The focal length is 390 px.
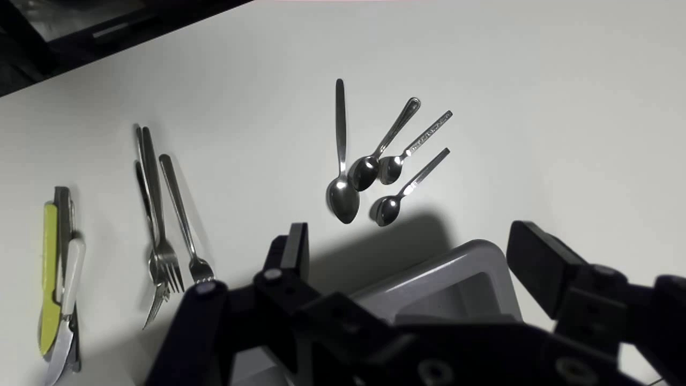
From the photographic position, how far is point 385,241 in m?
0.493

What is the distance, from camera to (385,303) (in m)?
0.439

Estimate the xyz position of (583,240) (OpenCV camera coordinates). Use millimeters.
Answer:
(330, 62, 541)

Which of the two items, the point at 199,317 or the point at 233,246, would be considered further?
the point at 233,246

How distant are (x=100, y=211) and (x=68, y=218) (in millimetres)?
32

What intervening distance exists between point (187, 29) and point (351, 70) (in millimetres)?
179

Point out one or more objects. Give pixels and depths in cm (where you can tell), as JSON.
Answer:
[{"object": "large silver spoon", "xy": [343, 200], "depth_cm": 46.2}, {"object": "holder", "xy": [463, 287]}]

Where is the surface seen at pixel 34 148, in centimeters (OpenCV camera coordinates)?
(-32.2, -4.9, 41.1)

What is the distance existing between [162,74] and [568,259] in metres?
0.421

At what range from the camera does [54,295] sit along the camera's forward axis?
0.439m

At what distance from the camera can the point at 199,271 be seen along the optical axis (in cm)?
46.0

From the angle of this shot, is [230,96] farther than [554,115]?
No

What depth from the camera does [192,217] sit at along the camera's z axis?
45.0 centimetres

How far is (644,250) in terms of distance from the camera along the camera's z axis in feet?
1.844

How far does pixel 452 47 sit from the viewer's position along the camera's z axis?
463 mm

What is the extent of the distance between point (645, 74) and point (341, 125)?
1.322ft

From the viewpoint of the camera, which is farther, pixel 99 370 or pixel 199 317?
pixel 99 370

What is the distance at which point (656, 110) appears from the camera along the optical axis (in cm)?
52.1
